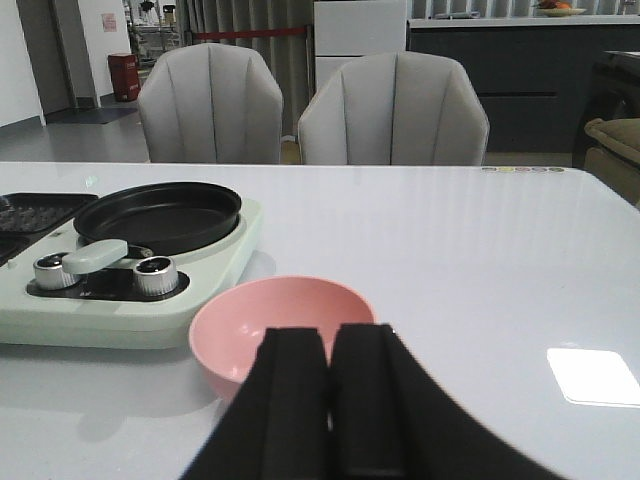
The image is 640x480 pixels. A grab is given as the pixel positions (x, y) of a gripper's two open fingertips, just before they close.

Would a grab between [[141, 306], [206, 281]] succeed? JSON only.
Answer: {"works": false, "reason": "misses"}

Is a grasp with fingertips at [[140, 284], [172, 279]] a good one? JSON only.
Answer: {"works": false, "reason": "too_narrow"}

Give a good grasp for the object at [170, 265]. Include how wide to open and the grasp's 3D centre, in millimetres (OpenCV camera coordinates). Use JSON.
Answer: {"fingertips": [[120, 288], [191, 275]], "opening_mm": 54, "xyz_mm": [-130, 43, 399]}

